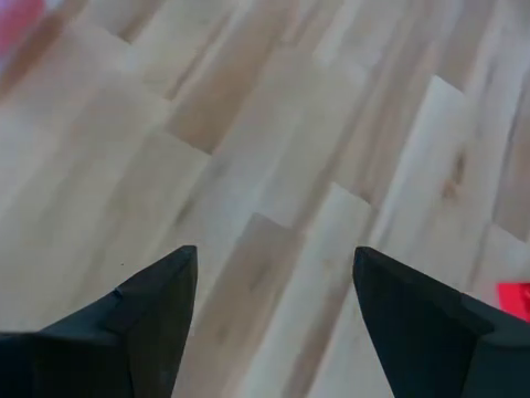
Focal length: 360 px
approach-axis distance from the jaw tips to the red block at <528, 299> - 0.14 m
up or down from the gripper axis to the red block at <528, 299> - down
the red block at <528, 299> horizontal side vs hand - right
